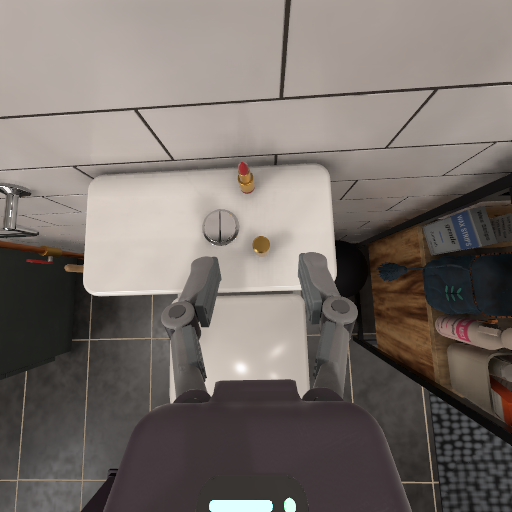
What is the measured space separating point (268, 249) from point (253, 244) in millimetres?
19

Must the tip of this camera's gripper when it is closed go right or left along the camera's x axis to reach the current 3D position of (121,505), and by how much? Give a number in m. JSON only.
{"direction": "left", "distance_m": 0.025}

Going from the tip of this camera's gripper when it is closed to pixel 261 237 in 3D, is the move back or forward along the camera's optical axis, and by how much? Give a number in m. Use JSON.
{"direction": "forward", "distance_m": 0.171}

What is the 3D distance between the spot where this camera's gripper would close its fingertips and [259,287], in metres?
0.210

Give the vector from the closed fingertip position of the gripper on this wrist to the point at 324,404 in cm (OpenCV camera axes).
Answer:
(1.4, 2.4, -6.5)

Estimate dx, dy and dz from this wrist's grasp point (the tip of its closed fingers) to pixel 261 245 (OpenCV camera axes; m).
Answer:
(0.005, -0.023, 0.170)

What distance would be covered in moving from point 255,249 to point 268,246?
0.016m

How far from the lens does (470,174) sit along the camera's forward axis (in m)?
0.415

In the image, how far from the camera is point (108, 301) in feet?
3.712

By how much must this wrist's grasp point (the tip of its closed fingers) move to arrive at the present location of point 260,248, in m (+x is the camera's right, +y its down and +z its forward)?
(0.004, -0.020, 0.170)

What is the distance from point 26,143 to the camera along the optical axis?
28.7cm

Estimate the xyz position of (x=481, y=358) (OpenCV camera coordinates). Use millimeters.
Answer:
(440, 200, 460)

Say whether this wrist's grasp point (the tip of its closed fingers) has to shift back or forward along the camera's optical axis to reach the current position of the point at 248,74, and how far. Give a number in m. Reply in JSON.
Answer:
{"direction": "forward", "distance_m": 0.083}

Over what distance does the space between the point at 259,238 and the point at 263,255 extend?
3.3 cm

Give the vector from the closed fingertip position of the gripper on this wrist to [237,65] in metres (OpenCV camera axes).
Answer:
(-0.017, -0.167, 0.074)

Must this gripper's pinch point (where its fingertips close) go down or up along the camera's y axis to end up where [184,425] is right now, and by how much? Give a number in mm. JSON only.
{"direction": "down", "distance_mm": 26}

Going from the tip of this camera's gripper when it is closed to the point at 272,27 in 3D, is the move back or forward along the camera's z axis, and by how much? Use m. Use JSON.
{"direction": "forward", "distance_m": 0.046}

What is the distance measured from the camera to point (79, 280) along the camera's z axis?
1.151 metres

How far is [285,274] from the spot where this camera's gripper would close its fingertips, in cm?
21.2

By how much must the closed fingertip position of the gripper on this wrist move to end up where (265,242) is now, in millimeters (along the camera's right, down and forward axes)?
(10, -27, 170)
